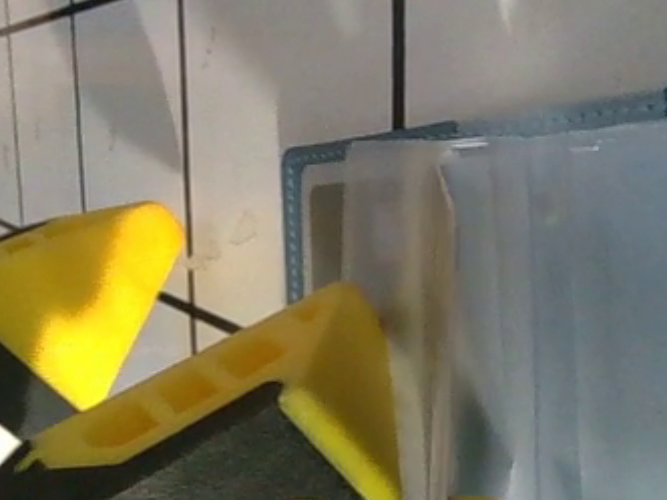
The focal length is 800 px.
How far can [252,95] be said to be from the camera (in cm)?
20.4

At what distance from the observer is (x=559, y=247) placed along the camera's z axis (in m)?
0.115

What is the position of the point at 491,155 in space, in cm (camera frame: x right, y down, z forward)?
(2.5, -1.5, 12.6)

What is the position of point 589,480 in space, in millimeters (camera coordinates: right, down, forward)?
(38, 34, 116)

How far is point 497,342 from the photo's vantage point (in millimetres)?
126

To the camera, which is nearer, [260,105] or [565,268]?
[565,268]

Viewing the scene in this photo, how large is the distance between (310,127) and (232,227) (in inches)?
1.93

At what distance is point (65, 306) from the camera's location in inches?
8.60

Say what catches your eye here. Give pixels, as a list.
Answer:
- raised clear sleeve leaf [418, 262]

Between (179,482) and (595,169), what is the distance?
2.84 inches

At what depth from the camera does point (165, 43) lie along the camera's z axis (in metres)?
0.244

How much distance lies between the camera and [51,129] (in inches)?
13.77

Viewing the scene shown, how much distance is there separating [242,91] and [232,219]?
0.117 ft

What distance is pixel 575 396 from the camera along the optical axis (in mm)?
116

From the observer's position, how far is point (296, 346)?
13.1cm

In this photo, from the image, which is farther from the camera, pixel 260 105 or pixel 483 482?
pixel 260 105

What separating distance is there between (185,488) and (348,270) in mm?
61

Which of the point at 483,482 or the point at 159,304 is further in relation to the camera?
the point at 159,304
